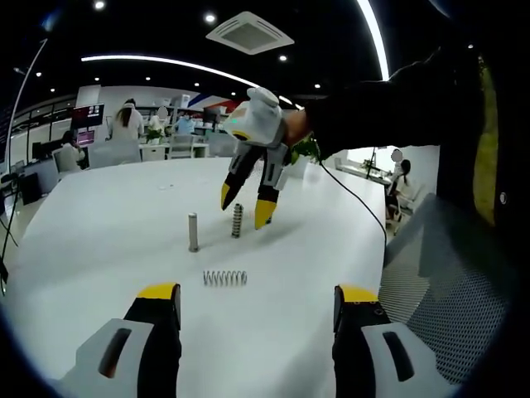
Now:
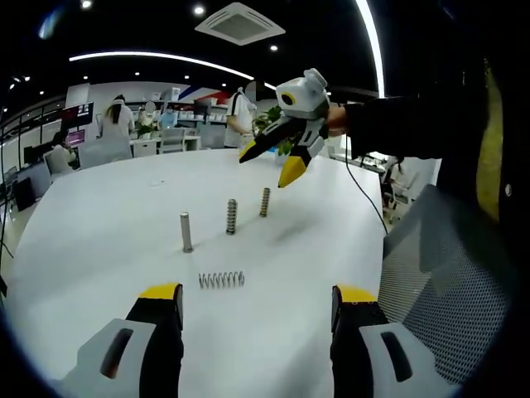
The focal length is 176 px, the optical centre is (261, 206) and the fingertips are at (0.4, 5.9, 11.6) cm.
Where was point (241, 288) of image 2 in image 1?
[243, 287]
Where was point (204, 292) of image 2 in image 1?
[207, 289]
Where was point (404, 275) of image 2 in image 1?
[404, 281]
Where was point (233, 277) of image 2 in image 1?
[236, 276]
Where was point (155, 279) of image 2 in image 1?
[157, 277]
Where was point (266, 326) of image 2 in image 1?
[266, 323]
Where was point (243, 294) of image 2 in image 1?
[245, 293]
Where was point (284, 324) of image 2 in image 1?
[284, 323]
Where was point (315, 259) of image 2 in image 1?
[316, 263]
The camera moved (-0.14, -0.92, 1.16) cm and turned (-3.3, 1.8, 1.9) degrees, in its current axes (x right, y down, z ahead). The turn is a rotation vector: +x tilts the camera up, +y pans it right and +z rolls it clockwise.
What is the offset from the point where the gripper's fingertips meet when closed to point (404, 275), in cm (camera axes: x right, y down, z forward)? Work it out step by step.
In image 1: (404, 281)
Lens distortion: significant, but it mostly cancels in the depth
Without the rotation = (404, 281) rotated by (3.3, -1.8, -1.9) degrees = (394, 263)
Disparity in y = 263 - 275 = -12 px
Pixels from centre = 263 - 206 = 57 px
Depth = (focal length * move down - pixels from centre * move ahead) / disparity = (176 * (-0.92) - 57 * 1.16) / (-12) = (-161.92 - 66.12) / (-12) = -228.04 / (-12) = 19.0 cm
Right of the camera: about 22.5 cm
Down from the camera: about 10.9 cm
Offset = (right, down, depth) - fingertips = (22.5, 10.9, 19.0) - (0.4, 5.9, 11.6) = (22.1, 5.0, 7.4) cm
Is that point where the fingertips would close? no
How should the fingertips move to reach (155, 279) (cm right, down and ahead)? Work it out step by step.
In image 1: (157, 277)
Lens distortion: too large to triangulate
Estimated depth: about 16.7 cm
Right of the camera: about -12.5 cm
Down from the camera: about 8.7 cm
Offset = (right, down, depth) - fingertips = (-12.5, 8.7, 16.7) - (0.4, 5.9, 11.6) = (-12.9, 2.8, 5.1) cm
Is that point where the fingertips would close? no
